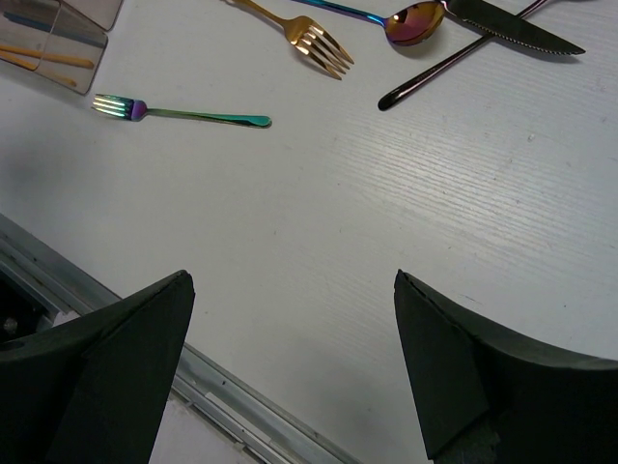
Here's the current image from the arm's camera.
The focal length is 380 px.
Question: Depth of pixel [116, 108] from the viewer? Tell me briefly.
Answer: Estimated at 41.7 cm.

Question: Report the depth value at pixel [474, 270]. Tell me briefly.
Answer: 28.6 cm from the camera.

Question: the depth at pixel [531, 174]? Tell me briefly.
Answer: Roughly 27.9 cm from the viewpoint.

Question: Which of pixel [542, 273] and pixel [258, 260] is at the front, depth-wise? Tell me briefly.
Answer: Pixel [542, 273], by the look of it.

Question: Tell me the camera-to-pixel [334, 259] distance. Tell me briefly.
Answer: Close to 32.4 cm.

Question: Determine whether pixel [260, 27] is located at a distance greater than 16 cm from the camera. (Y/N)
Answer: Y

